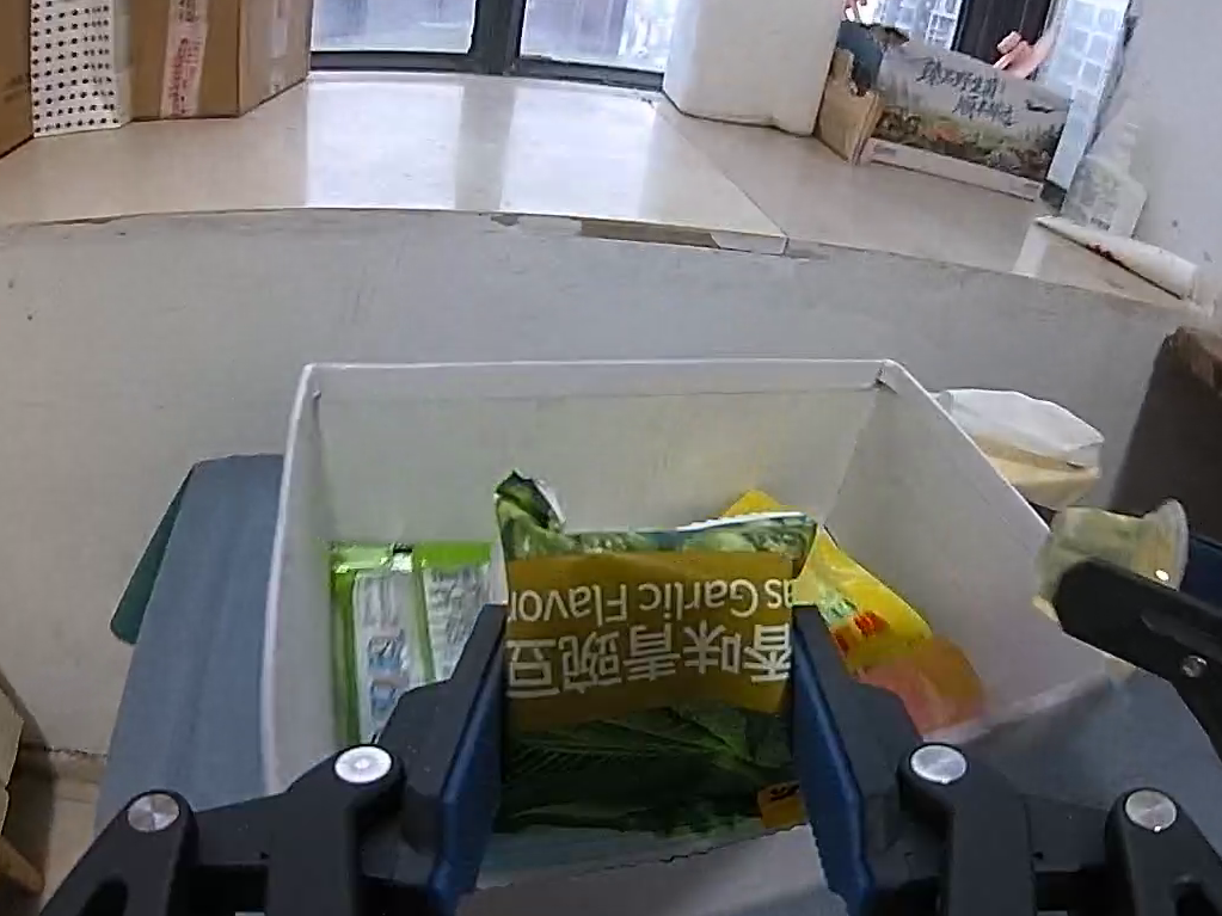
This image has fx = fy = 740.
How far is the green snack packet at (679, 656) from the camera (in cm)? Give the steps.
Real span ≈ 4.4 cm
Edge pixels: (507, 651), (790, 660)
Span in pixels = √((790 - 507)² + (660 - 651)²) = 283 px
Distance from the camera = focal length × real span / span in pixels = 740 × 4.4 / 283 = 11.5 cm
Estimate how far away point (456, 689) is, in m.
0.10
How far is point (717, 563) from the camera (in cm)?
11.2
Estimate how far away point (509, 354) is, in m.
0.47
